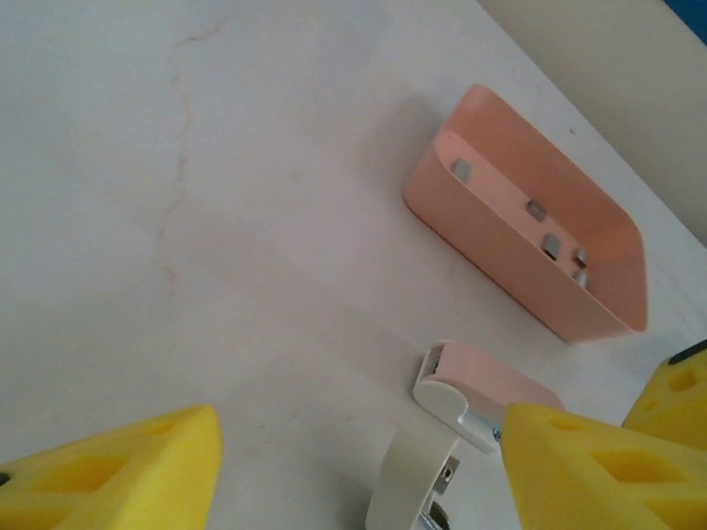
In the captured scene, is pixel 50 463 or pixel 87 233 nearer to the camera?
pixel 50 463

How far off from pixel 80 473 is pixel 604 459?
8.5 centimetres

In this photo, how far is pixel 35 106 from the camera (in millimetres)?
187

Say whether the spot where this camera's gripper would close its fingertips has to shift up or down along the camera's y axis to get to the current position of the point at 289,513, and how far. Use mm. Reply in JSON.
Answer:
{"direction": "down", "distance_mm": 57}

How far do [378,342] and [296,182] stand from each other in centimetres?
9.9

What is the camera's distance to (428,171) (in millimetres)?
259

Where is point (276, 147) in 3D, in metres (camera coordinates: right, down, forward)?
(-0.044, -0.067, 0.249)

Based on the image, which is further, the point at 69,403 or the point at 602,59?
the point at 602,59

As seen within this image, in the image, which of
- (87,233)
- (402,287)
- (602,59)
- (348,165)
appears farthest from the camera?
(602,59)

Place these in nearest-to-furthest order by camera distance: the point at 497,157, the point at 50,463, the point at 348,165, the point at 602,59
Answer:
the point at 50,463 → the point at 348,165 → the point at 497,157 → the point at 602,59

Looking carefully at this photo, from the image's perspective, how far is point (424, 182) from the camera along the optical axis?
0.26m

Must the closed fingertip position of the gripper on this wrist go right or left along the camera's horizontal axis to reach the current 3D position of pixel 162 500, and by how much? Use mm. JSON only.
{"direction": "left", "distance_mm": 32}

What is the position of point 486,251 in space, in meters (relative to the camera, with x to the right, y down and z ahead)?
(0.083, -0.008, 0.272)

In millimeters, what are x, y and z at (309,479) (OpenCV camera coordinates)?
(-17, 84, 169)

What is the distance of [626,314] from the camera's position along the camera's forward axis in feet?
0.96

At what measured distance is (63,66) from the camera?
20.3 centimetres

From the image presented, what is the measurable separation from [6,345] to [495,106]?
327mm

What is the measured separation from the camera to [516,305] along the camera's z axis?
28.9cm

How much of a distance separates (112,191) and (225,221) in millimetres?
49

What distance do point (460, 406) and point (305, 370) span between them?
7.3cm

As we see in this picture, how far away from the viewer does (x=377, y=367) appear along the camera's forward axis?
0.21m

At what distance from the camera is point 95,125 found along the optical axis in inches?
7.77

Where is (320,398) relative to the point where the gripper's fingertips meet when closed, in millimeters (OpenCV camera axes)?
(-16, 23, 94)

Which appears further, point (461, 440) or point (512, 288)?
point (512, 288)

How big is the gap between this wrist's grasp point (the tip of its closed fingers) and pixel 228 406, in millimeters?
91

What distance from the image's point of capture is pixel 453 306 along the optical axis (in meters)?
0.26

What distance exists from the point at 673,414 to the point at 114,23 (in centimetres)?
30.8
